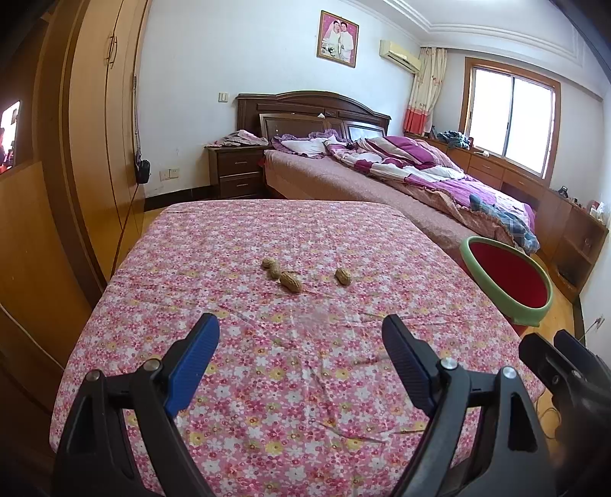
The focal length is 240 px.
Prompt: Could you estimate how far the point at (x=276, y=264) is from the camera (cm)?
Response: About 31.0 cm.

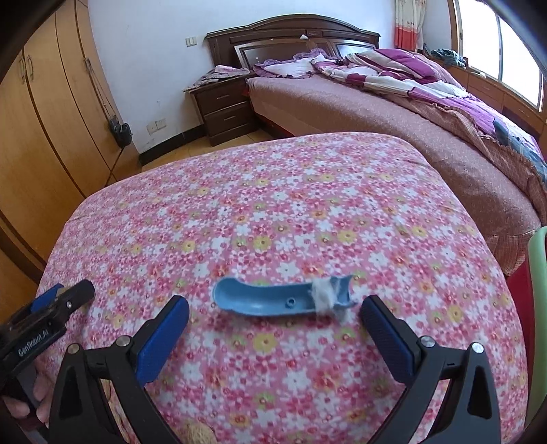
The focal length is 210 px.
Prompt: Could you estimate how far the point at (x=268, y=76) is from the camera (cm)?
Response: About 128.1 cm.

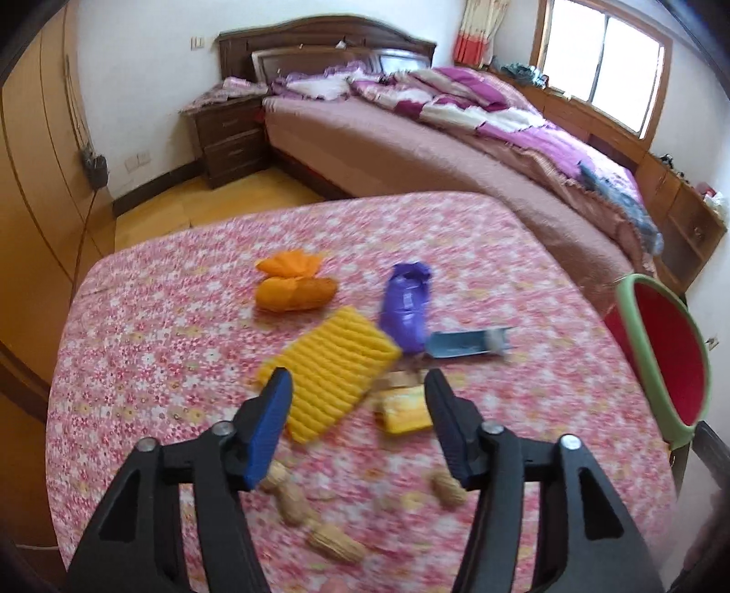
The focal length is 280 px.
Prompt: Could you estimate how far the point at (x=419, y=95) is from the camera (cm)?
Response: About 116.6 cm.

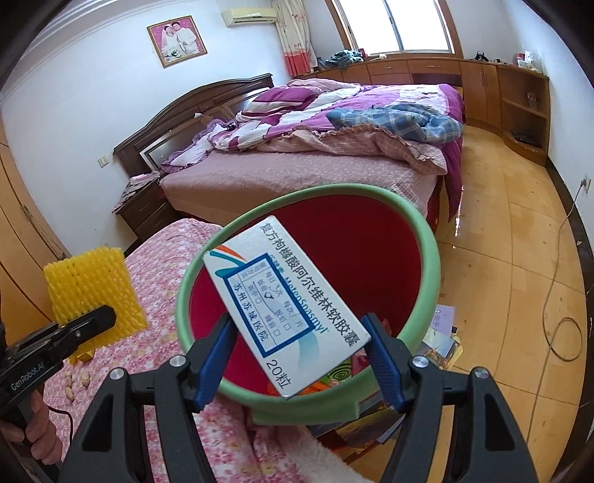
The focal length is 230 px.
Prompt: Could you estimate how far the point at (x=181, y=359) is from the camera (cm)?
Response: About 7.4 cm.

